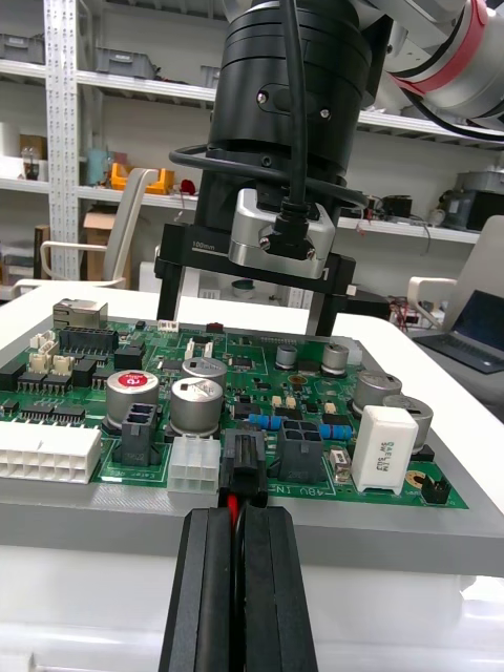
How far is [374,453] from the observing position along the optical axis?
123 mm

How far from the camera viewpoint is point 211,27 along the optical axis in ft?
8.201

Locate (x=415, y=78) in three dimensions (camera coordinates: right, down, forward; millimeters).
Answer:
(128, -198, 314)

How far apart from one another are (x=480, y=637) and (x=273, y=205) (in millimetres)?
166

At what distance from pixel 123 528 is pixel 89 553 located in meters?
0.021

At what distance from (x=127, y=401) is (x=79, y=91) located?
2.591m

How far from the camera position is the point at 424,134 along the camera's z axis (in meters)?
2.518

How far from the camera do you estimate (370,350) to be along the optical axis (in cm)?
70.1

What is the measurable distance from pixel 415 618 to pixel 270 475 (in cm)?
6.3

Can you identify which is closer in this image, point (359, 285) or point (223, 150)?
point (223, 150)

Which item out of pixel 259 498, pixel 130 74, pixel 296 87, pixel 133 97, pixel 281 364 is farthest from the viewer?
pixel 133 97

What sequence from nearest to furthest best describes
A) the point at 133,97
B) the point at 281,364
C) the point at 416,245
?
the point at 281,364, the point at 133,97, the point at 416,245

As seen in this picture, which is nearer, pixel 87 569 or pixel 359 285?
pixel 87 569

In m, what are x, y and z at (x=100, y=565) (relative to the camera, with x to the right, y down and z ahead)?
(-0.044, 0.069, 0.121)

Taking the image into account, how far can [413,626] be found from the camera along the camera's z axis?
12.6 centimetres

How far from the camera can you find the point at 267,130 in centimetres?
21.8

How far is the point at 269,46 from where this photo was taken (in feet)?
0.694

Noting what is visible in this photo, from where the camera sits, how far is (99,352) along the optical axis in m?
0.208

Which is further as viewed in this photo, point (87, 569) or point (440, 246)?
point (440, 246)

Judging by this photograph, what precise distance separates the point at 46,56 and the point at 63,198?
693 mm

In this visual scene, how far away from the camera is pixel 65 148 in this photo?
2.220 m

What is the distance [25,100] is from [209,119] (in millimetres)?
1112

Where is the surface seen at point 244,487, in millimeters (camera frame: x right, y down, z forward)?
(-1, 41, 111)
